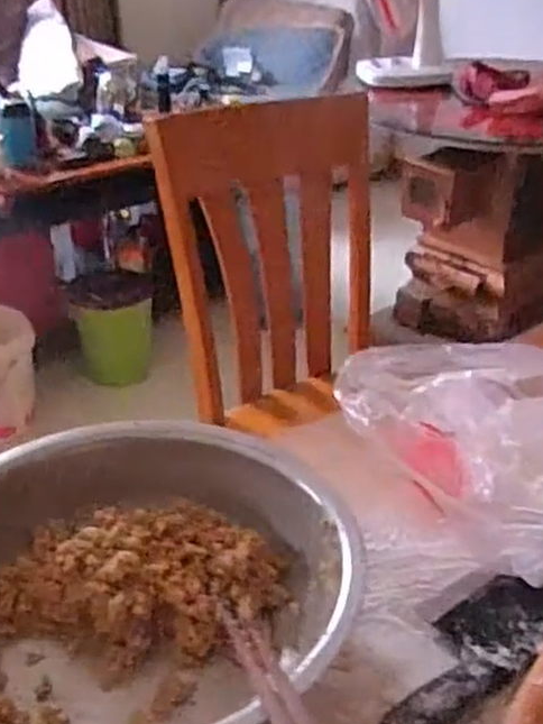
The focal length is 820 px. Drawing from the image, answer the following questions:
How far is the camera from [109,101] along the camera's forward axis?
7.864 feet

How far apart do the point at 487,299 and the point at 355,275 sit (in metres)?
0.899

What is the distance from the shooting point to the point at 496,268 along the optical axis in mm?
2226

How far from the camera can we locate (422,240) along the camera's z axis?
2.349 meters

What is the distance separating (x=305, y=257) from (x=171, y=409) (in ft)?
3.048

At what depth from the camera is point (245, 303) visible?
136.2cm

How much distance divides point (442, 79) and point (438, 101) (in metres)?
0.055

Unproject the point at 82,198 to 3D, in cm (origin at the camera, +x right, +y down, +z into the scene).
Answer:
(-53.3, -45.9, 239.5)

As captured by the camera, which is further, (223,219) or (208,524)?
(223,219)

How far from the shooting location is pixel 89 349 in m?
2.193

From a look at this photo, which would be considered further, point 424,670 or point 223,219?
point 223,219

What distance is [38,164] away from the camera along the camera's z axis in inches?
84.61

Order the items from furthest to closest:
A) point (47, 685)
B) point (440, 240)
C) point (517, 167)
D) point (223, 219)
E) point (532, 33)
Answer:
point (532, 33) → point (440, 240) → point (517, 167) → point (223, 219) → point (47, 685)

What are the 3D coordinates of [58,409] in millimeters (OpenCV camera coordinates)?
(-569, 130, 2221)

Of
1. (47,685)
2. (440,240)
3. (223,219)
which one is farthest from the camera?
(440,240)

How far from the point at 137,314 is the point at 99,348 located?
13.5 cm

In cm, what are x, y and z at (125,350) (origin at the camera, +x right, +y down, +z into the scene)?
(-38.8, -2.6, 220.3)

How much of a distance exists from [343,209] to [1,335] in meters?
0.920

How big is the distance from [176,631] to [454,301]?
6.318ft

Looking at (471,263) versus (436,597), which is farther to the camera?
(471,263)

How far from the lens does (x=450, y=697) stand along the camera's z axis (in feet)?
1.506

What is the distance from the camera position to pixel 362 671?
50.7 centimetres

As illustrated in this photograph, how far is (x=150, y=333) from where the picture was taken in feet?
7.213
